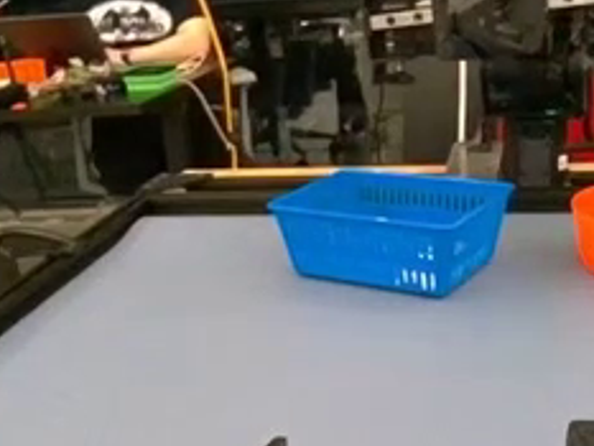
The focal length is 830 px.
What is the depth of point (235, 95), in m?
2.439
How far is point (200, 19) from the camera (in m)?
2.340
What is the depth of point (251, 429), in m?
0.430
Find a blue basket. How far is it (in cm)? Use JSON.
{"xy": [388, 230], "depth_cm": 57.0}
